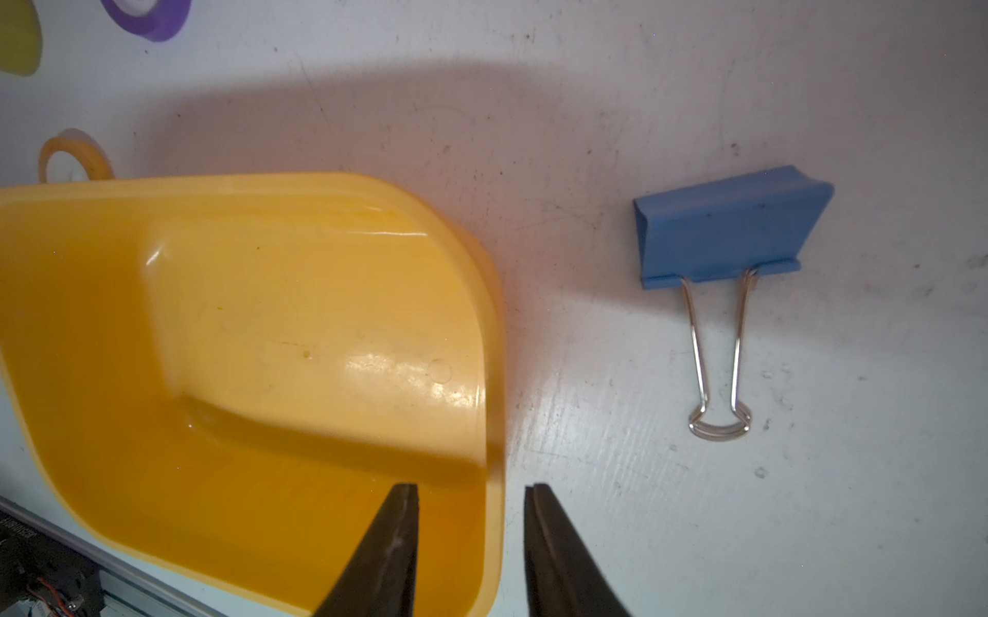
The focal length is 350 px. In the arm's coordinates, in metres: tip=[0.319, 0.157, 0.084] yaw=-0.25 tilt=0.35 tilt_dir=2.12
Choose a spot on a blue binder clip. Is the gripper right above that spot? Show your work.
Blue binder clip: pixel (722, 230)
Spot straight below the gripper: (494, 474)
Offset right in the picture ≈ 0.067 m
Offset up in the picture ≈ 0.070 m
Picture right, in the arm's axes = (cos(yaw), sin(yaw)) = (cos(-0.25), sin(-0.25)) = (0.969, -0.247)
Picture up, in the arm's axes = (-sin(yaw), cos(yaw)) = (0.247, 0.969)
Move = offset right × picture right + offset up × picture up = 0.067 × (0.969, -0.247) + 0.070 × (0.247, 0.969) = (0.082, 0.051) m
New position = tip + move = (0.319, 0.157) + (0.082, 0.051) = (0.401, 0.208) m
Length of the move = √(0.082² + 0.051²) = 0.097 m
Lined up (within 0.02 m)? 0.097 ≥ 0.02, so no
